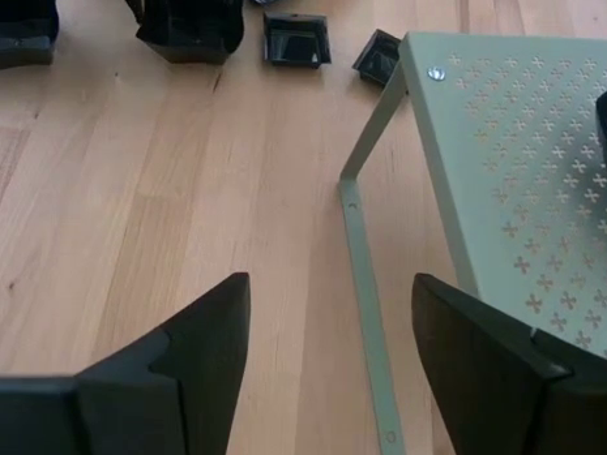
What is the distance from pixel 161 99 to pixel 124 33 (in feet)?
0.281

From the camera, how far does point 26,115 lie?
33.5cm

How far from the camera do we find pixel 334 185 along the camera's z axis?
35.5 cm

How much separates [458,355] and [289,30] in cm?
39.7

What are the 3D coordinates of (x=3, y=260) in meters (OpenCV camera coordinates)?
(-0.210, 0.023, 0.286)

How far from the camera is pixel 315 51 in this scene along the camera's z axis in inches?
15.92

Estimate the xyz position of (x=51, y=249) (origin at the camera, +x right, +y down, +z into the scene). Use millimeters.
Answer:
(-180, 16, 295)

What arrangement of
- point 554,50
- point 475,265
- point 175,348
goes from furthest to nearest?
point 554,50 > point 475,265 > point 175,348

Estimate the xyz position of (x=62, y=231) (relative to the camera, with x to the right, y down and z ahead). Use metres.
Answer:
(-0.177, 0.003, 0.301)

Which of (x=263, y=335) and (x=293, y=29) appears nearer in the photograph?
(x=263, y=335)

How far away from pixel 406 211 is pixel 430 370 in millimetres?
271

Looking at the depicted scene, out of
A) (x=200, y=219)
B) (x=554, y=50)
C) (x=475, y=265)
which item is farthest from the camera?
(x=200, y=219)

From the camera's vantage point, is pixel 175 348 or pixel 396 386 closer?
pixel 175 348

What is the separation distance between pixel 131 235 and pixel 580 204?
0.914 ft

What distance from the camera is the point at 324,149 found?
1.209 feet

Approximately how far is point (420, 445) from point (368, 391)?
4.7 centimetres

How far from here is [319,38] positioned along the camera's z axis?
0.410 metres

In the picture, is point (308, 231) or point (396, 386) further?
point (308, 231)

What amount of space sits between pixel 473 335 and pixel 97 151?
1.088 feet

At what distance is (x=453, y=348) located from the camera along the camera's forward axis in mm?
85

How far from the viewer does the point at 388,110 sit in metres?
0.269

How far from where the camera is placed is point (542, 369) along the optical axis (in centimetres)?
6.2

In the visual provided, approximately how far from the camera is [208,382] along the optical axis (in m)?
0.070
